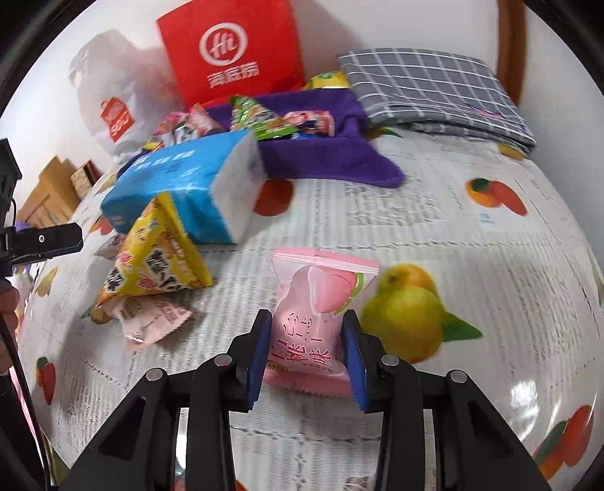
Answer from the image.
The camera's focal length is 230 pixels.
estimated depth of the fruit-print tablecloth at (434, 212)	165 mm
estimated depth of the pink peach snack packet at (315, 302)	99 mm
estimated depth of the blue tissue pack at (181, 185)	136 mm
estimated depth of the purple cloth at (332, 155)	187 mm
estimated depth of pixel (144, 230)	117 mm
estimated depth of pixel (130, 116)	298 mm
